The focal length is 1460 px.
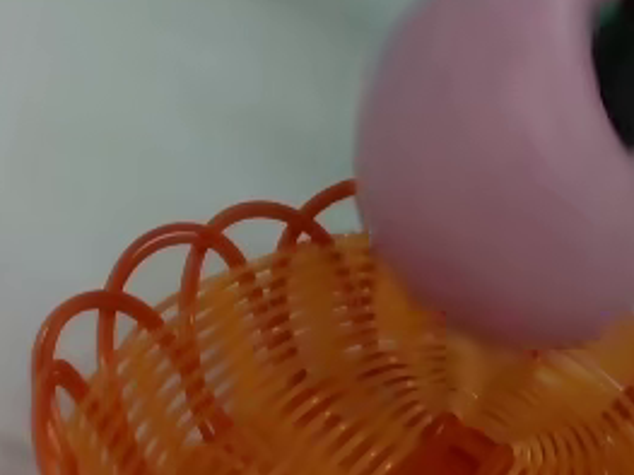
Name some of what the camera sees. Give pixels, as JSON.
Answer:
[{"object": "peach", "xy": [519, 145]}]

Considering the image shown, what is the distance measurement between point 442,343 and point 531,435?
29 mm

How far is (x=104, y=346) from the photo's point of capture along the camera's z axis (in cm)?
27.0

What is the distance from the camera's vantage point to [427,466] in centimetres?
30.7

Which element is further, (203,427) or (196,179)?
(196,179)

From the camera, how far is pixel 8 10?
1.586 feet

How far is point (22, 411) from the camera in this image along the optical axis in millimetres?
306

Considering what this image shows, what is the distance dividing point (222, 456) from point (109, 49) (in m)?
0.220

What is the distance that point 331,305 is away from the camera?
0.321 meters

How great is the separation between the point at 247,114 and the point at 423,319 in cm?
13.9

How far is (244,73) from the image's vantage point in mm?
481

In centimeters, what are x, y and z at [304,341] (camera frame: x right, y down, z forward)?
(-0.3, 2.2, 31.4)

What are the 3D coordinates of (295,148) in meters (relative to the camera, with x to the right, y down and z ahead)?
(-0.007, -0.027, 0.441)

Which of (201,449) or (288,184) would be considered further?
(288,184)

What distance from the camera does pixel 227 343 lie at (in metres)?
0.298

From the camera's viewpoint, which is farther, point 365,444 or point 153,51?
point 153,51

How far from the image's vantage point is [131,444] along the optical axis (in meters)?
0.266

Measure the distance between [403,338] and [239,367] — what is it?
0.154ft
